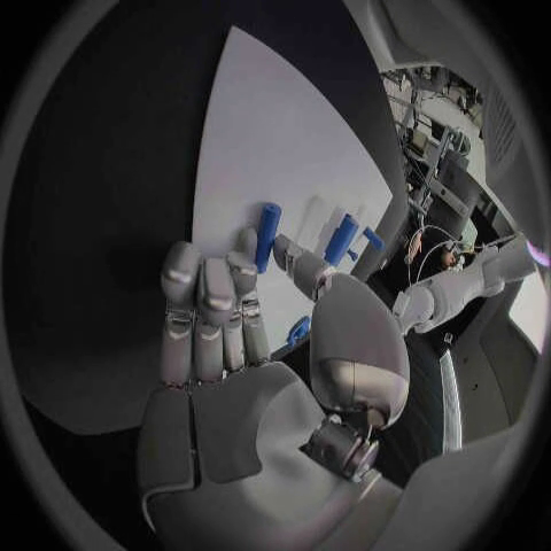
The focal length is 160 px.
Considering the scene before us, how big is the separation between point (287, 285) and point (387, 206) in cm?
30.2

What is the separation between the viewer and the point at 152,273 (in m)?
0.101

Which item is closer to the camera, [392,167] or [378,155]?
[378,155]

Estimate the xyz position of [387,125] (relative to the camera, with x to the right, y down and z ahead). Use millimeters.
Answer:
(159, -164, 138)

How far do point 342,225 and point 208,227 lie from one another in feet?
0.481

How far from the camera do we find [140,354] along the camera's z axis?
134mm

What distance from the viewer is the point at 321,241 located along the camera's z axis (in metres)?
0.203

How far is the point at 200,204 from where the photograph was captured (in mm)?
92

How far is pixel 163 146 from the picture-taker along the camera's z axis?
0.205 ft

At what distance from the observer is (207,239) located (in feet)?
0.361

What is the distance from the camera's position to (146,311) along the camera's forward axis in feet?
0.373

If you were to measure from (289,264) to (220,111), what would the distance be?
0.096 meters

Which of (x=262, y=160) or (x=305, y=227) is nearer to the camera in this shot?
(x=262, y=160)

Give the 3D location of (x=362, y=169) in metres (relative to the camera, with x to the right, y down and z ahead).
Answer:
(0.117, -0.108, 0.161)

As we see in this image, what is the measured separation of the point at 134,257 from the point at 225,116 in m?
0.097

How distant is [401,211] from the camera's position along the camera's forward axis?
423 mm

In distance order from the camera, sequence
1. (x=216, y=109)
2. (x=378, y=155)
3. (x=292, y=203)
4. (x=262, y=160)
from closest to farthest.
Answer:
(x=216, y=109)
(x=262, y=160)
(x=292, y=203)
(x=378, y=155)

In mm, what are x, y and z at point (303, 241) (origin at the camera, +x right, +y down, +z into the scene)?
(39, -32, 181)

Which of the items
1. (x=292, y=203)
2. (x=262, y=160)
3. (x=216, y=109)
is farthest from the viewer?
(x=292, y=203)

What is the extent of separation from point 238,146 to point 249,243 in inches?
2.68

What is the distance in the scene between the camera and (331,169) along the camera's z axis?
0.445 ft

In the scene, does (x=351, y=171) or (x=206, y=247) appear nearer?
(x=206, y=247)

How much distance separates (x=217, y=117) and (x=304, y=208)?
106 millimetres
